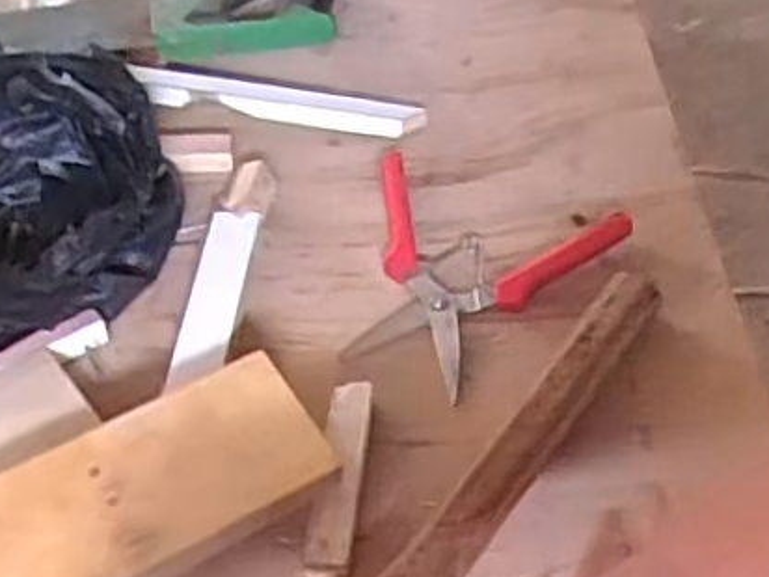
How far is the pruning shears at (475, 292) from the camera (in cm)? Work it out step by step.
Opposite edges: (380, 164), (633, 233)
Real size across the line of sight ~ 14.9 cm
Size in the image = sqrt((633 - 380)**2 + (233 - 164)**2) = 262 px
Focal length ~ 1090 px
Depth = focal length * real size / size in the image = 1090 * 14.9 / 262 = 62.0 cm
